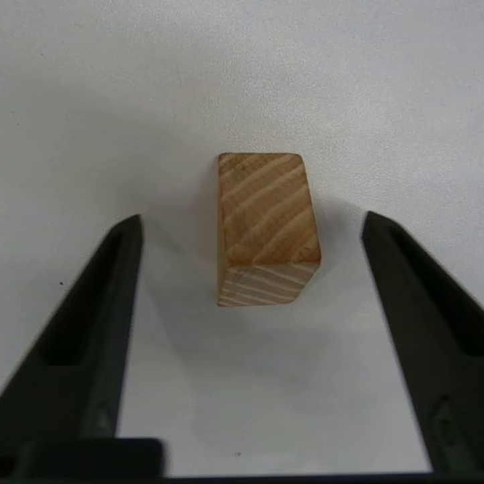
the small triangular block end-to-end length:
4.6 cm
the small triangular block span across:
2.7 cm
